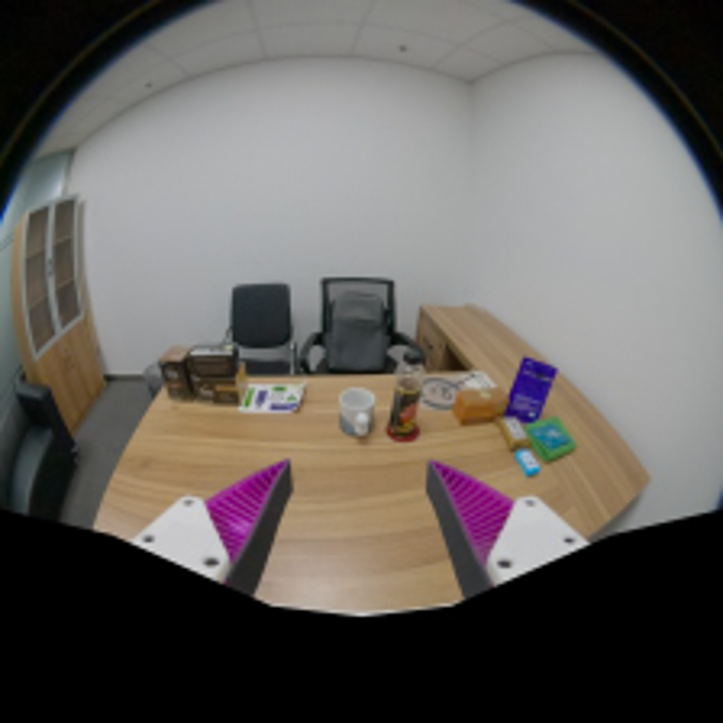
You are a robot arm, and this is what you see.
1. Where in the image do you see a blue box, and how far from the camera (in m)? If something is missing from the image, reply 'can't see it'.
534,392, 0.731 m
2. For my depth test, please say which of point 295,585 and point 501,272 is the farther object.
point 501,272
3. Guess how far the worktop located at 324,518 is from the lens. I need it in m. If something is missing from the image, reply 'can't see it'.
0.489 m
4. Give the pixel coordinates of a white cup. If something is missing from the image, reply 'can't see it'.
359,411
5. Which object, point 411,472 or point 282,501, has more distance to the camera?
point 411,472
